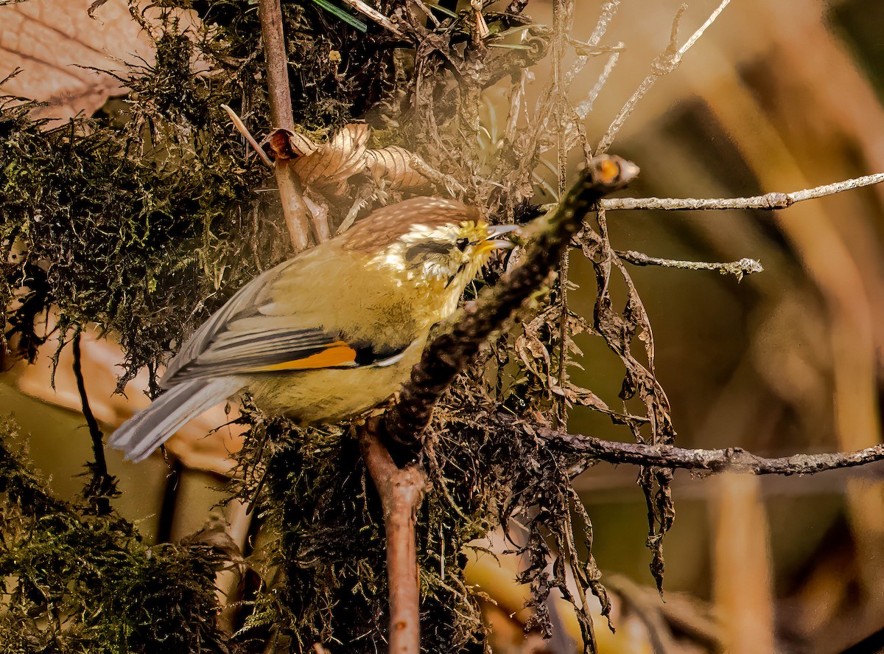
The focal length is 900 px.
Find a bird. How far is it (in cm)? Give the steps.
Location: (327, 321)
Edge pixels: (111, 445), (514, 225)
Size in the image = sqrt((514 - 111)^2 + (445 - 225)^2) = 459 px
Actual size: about 9.5 cm
Depth = focal length * actual size / size in the image = 900 * 9.5 / 459 = 18.6 cm
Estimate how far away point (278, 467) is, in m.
0.203
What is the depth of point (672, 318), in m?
0.242
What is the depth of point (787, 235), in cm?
23.4
